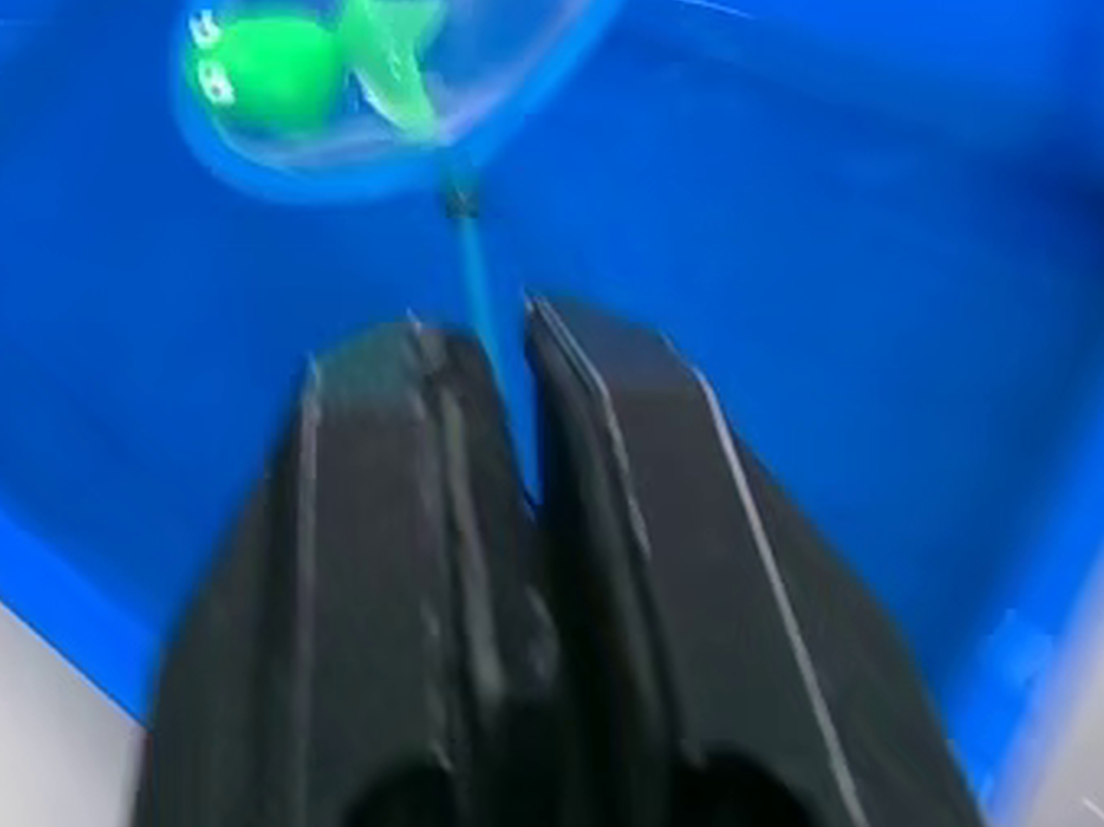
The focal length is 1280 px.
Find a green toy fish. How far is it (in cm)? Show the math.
Position in the image: (271, 73)
Edges: (191, 28), (435, 34)
Size in pixels = √((435 − 191)² + (34 − 28)²) = 244 px
True size ≈ 3.8 cm
Depth = focal length × true size / size in pixels = 1280 × 3.8 / 244 = 19.9 cm
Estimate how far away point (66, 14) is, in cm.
35.5
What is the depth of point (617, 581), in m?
0.063
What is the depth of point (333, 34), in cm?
19.4
